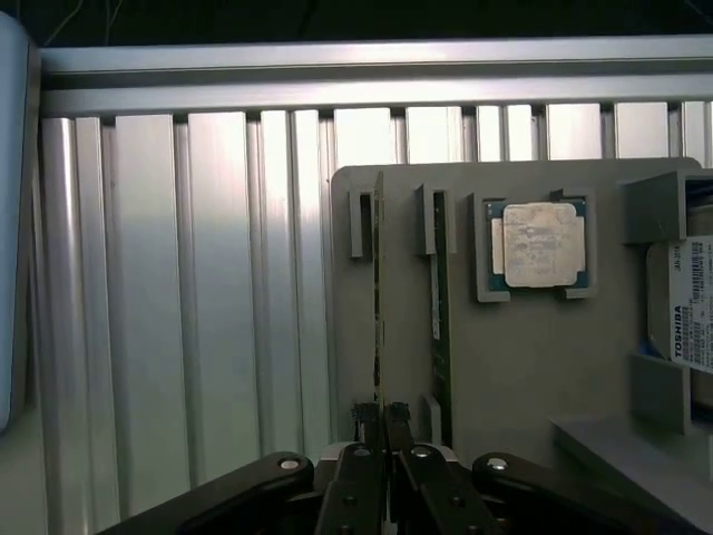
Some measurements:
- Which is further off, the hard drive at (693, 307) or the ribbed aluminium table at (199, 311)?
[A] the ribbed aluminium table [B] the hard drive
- [A] the ribbed aluminium table
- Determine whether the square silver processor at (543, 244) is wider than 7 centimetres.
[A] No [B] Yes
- [A] No
